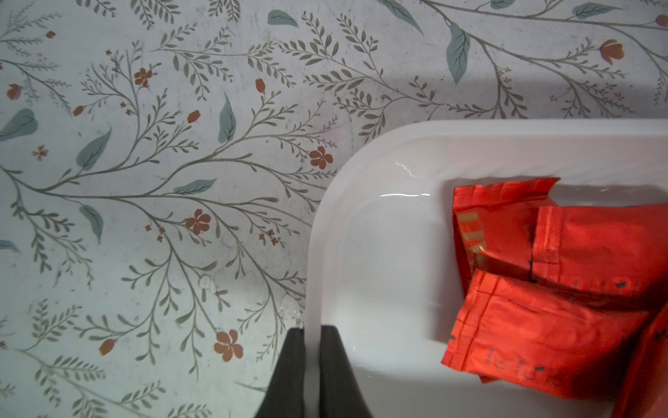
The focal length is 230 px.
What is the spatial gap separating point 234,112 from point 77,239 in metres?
0.134

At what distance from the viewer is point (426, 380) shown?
0.436ft

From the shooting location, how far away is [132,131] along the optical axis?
0.164 m

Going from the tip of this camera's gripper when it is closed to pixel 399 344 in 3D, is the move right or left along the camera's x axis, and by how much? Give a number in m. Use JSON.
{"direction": "right", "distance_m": 0.045}

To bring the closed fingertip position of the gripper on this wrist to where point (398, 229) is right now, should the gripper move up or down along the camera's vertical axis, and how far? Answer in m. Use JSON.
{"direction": "up", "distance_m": 0.038}

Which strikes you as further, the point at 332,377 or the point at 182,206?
the point at 182,206

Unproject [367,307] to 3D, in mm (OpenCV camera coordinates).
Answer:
(27, 56, 139)

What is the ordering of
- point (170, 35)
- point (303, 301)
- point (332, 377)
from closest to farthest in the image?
point (332, 377), point (303, 301), point (170, 35)

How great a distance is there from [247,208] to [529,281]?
6.46 inches

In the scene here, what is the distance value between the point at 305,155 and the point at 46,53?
209 mm

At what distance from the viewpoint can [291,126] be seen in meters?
0.158

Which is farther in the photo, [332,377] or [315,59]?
[315,59]

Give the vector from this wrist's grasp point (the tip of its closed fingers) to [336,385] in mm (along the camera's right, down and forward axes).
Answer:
(4, -6, -33)

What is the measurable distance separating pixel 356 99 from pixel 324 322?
133mm

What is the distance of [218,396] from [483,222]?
186mm

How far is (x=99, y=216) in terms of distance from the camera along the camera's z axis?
160 millimetres

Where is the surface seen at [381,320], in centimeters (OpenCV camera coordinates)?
(3.5, 6.3, 13.8)

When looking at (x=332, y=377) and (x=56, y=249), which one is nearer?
(x=332, y=377)

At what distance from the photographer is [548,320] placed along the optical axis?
0.372ft

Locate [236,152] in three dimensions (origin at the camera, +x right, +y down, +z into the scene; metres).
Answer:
(-0.058, -0.035, 0.159)

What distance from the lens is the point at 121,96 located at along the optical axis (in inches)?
6.56

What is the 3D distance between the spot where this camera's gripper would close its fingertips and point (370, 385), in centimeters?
6.6

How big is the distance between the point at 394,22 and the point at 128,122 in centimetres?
19.7

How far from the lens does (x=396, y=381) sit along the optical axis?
13.4 cm

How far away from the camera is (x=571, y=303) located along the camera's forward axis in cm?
11.1

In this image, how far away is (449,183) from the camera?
14.4 cm

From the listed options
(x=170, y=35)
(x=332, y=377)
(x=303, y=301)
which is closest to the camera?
(x=332, y=377)
